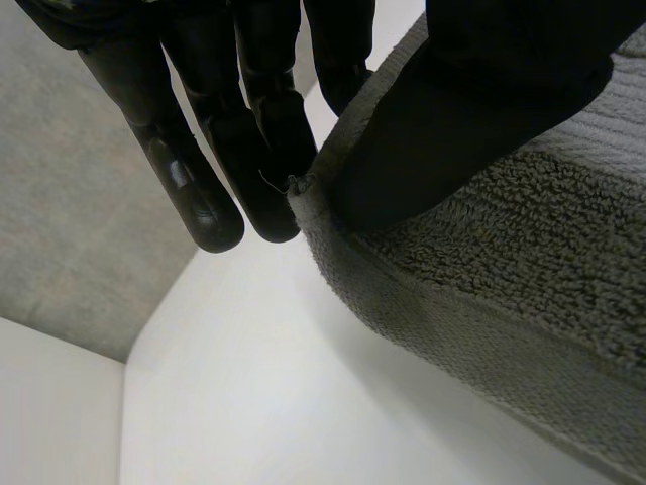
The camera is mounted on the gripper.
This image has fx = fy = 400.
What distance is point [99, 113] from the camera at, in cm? Estimated at 50 centimeters.
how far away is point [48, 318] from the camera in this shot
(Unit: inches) About 21 inches.
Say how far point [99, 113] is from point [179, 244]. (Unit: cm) The distance is about 20 centimeters.
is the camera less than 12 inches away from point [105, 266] No.
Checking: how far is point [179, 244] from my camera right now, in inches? Looks like 23 inches.
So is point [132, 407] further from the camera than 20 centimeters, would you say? Yes.
